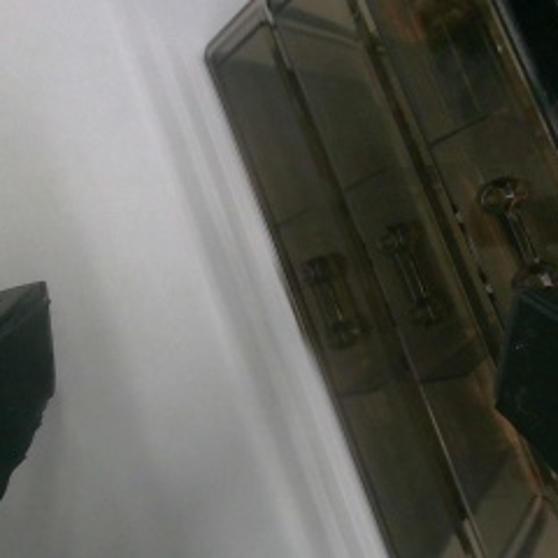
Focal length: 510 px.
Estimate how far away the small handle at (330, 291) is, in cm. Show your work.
Actual size ~ 3.5 cm
Edge pixels: (319, 256), (348, 344)
Size in the image = sqrt((348 - 319)**2 + (344 - 256)**2) = 93 px
Distance from the camera = focal length * actual size / size in the image = 510 * 3.5 / 93 = 19.2 cm
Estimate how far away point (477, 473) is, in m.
0.163
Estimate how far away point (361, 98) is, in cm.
17.3
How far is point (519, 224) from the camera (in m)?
0.143
